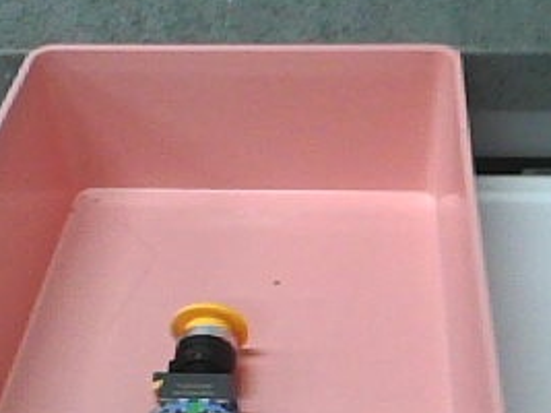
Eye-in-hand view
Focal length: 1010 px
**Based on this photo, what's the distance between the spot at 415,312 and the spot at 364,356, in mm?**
40 millimeters

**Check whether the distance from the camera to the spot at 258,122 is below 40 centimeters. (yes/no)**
no

